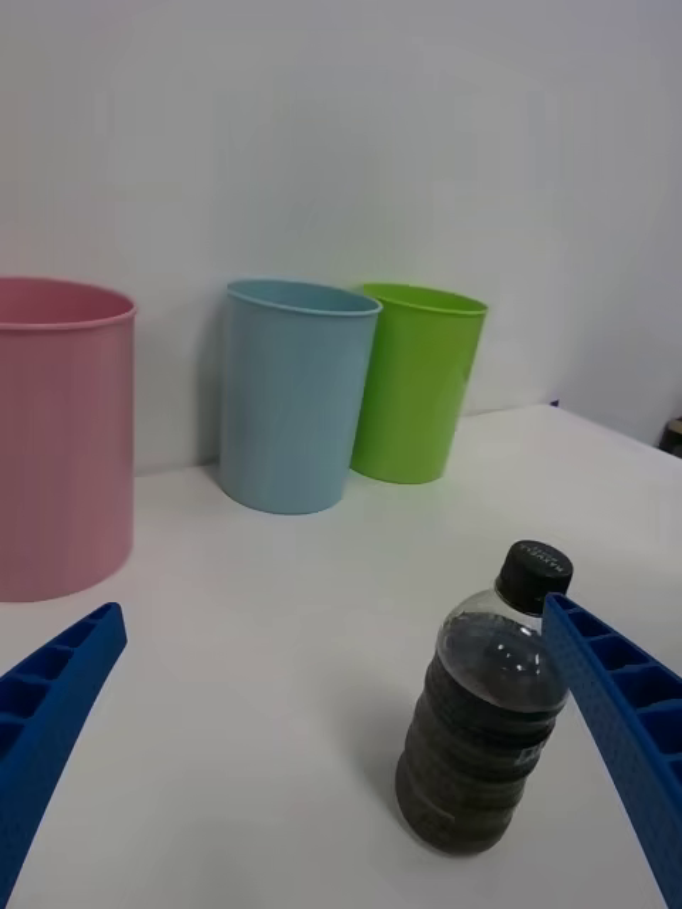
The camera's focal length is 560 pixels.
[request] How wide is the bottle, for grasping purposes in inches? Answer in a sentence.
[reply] The real width of the bottle is roughly 2.6 inches.
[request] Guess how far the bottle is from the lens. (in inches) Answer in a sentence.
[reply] The camera's distance to the bottle comes out to 10.4 inches.
